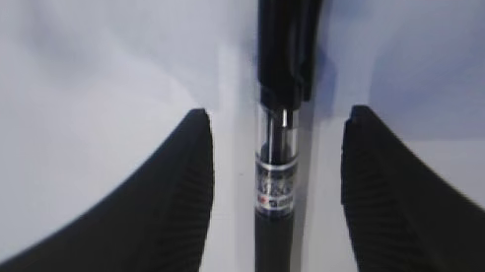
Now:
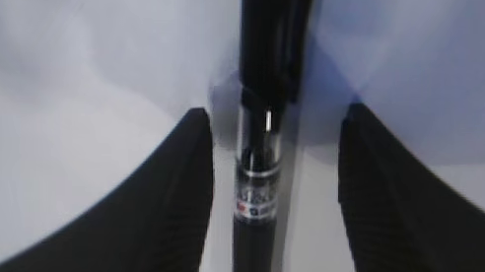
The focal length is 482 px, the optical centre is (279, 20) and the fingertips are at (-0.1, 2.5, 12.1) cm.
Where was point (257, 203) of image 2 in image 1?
[276, 195]
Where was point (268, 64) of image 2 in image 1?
[283, 64]
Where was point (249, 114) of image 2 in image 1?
[267, 112]
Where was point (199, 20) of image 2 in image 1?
[221, 25]
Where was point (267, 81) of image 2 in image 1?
[283, 80]
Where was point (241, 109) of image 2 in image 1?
[259, 107]
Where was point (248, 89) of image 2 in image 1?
[266, 88]
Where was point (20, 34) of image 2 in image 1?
[62, 39]
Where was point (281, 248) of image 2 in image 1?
[300, 238]
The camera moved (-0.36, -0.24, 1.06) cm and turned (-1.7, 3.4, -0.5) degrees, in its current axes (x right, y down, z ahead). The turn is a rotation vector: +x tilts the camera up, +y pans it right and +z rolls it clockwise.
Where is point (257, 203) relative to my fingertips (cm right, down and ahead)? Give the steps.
Same point in image 1: (276, 195)
Lens distortion: small
With the camera's turn undone = (276, 195) rotated by (1.7, -3.4, 0.5) degrees = (246, 179)
Disparity in y = 179 − 203 = -24 px
Pixels from centre = 179 − 20 = 159 px
Depth = (focal length × move down − pixels from centre × move ahead) ÷ disparity = (482 × (-0.24) − 159 × 1.06) ÷ (-24) = (-115.68 − 168.54) ÷ (-24) = -284.22 ÷ (-24) = 11.8 cm
Right of the camera = (x − centre x) × depth ÷ focal length = (257 − 279) × 11.8 ÷ 482 = -0.5 cm
Down from the camera = (y − centre y) × depth ÷ focal length = (203 − 20) × 11.8 ÷ 482 = 4.5 cm
Offset = (right, down, depth) − fingertips = (-0.5, 4.5, 11.8) − (-0.1, 2.5, 12.1) = (-0.4, 2.0, -0.3) cm
Between the fingers? maybe
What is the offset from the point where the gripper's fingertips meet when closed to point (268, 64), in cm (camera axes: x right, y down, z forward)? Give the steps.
Same point in image 1: (283, 64)
Lens distortion: small
With the camera's turn undone = (283, 64) rotated by (1.7, -3.4, 0.5) degrees = (254, 50)
Disparity in x = 254 − 268 = -14 px
Pixels from centre = 254 − 279 = -25 px
Depth = (focal length × move right − pixels from centre × move ahead) ÷ disparity = (482 × (-0.36) − (-25) × 1.06) ÷ (-14) = (-173.52 − (-26.5)) ÷ (-14) = -147.02 ÷ (-14) = 10.5 cm
Right of the camera = (x − centre x) × depth ÷ focal length = (268 − 279) × 10.5 ÷ 482 = -0.2 cm
Down from the camera = (y − centre y) × depth ÷ focal length = (64 − 20) × 10.5 ÷ 482 = 1.0 cm
Offset = (right, down, depth) − fingertips = (-0.2, 1.0, 10.5) − (-0.1, 2.5, 12.1) = (-0.1, -1.5, -1.6) cm
Between the fingers? no
